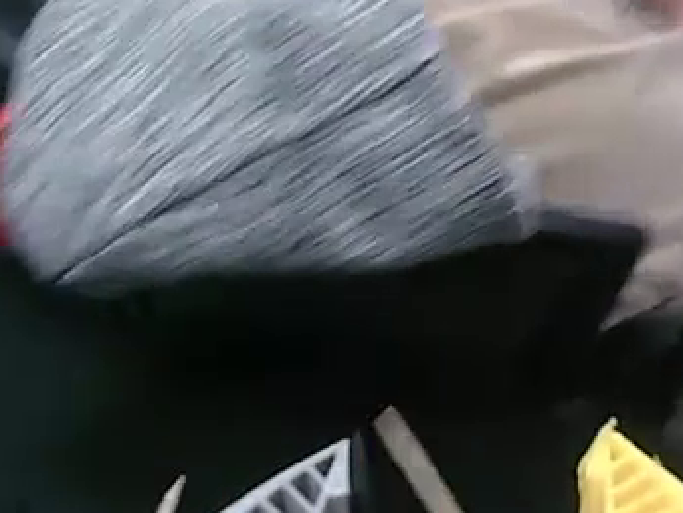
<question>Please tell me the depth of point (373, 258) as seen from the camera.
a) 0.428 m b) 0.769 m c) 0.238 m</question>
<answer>a</answer>
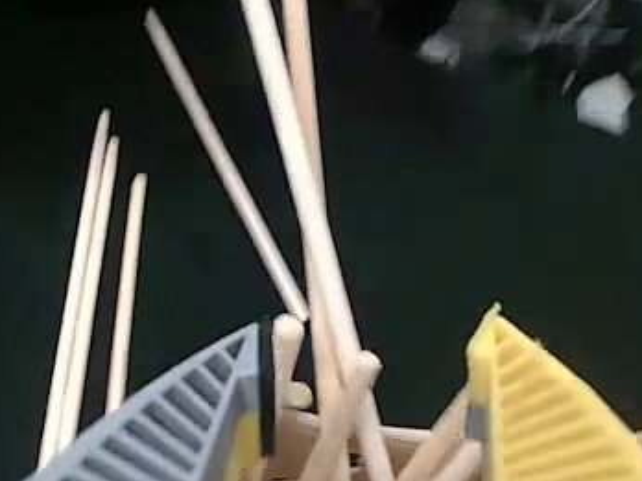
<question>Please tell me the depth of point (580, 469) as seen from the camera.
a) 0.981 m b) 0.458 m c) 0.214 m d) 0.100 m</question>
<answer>d</answer>
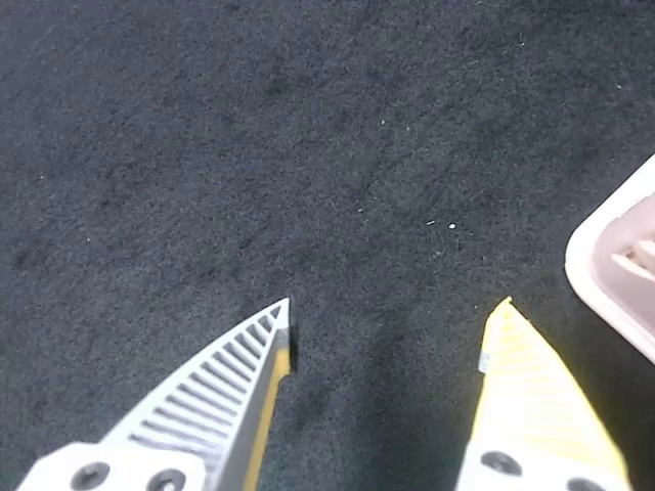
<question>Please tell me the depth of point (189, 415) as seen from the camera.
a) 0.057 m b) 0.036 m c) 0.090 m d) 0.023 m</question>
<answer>c</answer>
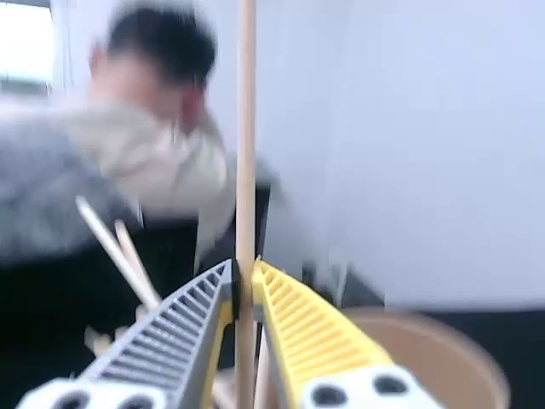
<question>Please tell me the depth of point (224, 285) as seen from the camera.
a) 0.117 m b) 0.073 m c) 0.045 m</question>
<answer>a</answer>
